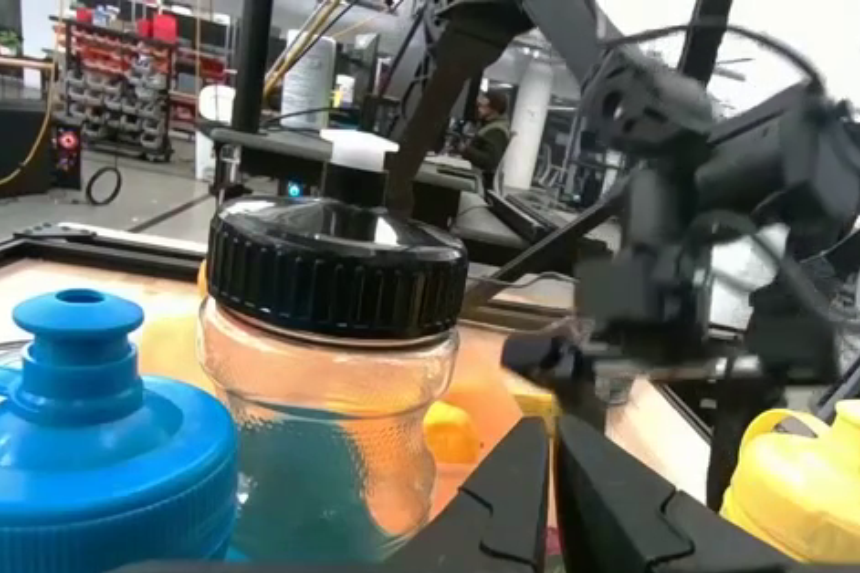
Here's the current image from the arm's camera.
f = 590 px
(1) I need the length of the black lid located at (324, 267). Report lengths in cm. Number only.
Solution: 6.2
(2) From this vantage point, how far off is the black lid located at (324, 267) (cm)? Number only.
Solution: 13.2
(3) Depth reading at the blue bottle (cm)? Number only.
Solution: 8.6
